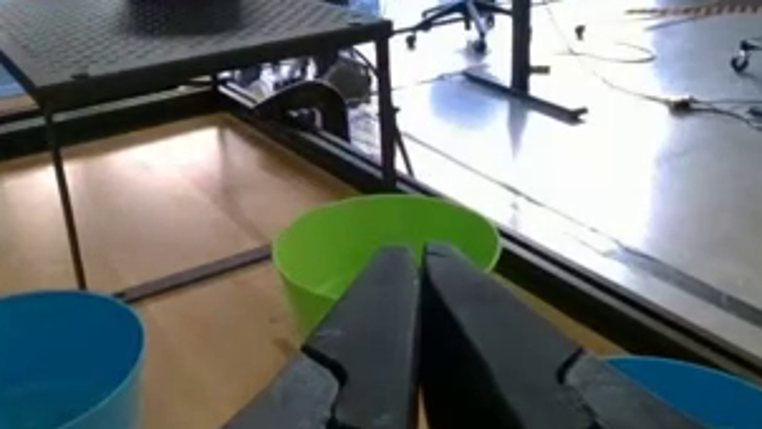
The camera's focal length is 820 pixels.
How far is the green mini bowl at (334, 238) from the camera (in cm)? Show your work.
True size ≈ 11.4 cm
Edge pixels: (283, 281), (476, 213)
Apparent size = √((476 - 283)² + (281 - 213)²) = 205 px
Depth = focal length × true size / apparent size = 820 × 11.4 / 205 = 45.6 cm
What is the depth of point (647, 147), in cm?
305.0
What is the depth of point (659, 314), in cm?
41.1
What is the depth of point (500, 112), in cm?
349.0
